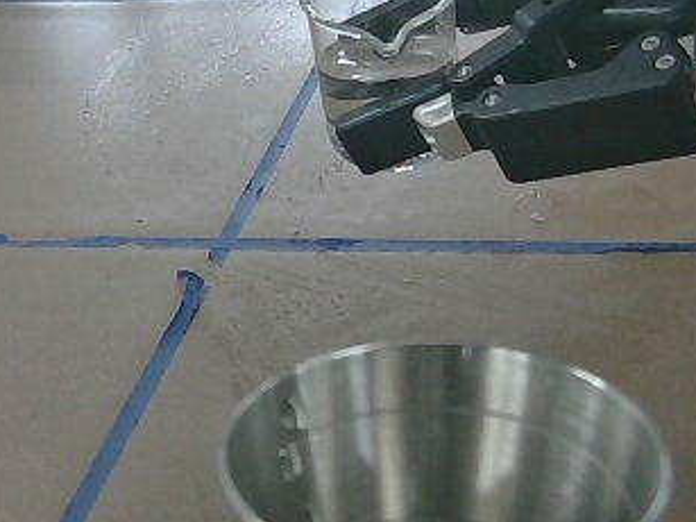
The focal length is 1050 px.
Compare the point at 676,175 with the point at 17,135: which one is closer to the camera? the point at 676,175
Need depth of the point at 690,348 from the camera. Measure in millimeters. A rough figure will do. around 450 millimeters
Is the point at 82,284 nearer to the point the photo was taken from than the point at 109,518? no
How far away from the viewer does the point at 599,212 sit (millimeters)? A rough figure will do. around 547 millimeters
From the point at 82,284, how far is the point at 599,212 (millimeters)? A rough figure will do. around 271 millimeters
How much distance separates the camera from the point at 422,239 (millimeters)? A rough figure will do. around 547 millimeters
